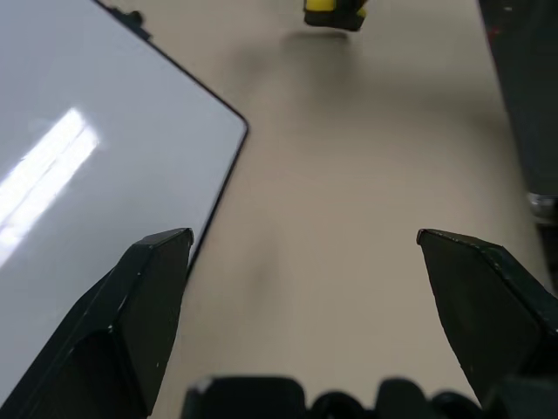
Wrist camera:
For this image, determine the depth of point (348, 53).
38.1 cm.
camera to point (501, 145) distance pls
31.5 cm.
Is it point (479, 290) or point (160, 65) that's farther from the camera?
Point (160, 65).
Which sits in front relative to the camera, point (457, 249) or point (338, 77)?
Point (457, 249).
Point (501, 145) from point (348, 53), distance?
18.4 cm.
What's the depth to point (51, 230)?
17.8 cm.
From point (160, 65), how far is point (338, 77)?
18.0 cm.
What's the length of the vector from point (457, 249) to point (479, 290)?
1.2 cm.
